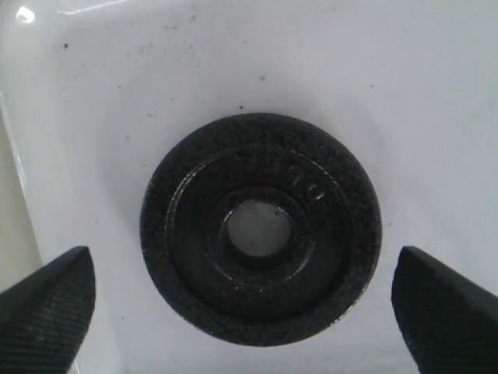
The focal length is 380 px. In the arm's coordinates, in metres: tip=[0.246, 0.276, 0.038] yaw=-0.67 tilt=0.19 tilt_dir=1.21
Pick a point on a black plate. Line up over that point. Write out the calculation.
Black plate: at (260, 229)
Going straight down, the gripper lands at: (250, 234)
Offset right in the image ≈ 0.005 m
Offset up in the image ≈ 0.002 m
Image right, in the arm's axes = (cos(yaw), sin(yaw)) = (cos(-0.67), sin(-0.67)) = (0.784, -0.621)
Image up, in the arm's axes = (-sin(yaw), cos(yaw)) = (0.621, 0.784)
Move = offset right * image right + offset up * image up = 0.005 * (0.784, -0.621) + 0.002 * (0.621, 0.784) = (0.005, -0.002) m
Goal = tip + move = (0.246, 0.276) + (0.005, -0.002) = (0.251, 0.274) m
Distance to move = sqrt(0.005^2 + (-0.002)^2) = 0.005 m
Lined up to begin with (within 0.02 m)? 0.005 < 0.02, so yes
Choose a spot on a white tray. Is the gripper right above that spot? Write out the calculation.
White tray: at (350, 62)
Going straight down, the gripper lands at: (250, 234)
Offset right in the image ≈ 0.036 m
Offset up in the image ≈ 0.068 m
Image right, in the arm's axes = (cos(yaw), sin(yaw)) = (cos(-0.67), sin(-0.67)) = (0.784, -0.621)
Image up, in the arm's axes = (-sin(yaw), cos(yaw)) = (0.621, 0.784)
Move = offset right * image right + offset up * image up = 0.036 * (0.784, -0.621) + 0.068 * (0.621, 0.784) = (0.070, 0.031) m
Goal = tip + move = (0.246, 0.276) + (0.070, 0.031) = (0.316, 0.307) m
Distance to move = sqrt(0.070^2 + 0.031^2) = 0.077 m
Lined up (within 0.02 m)? 0.077 >= 0.02, so no
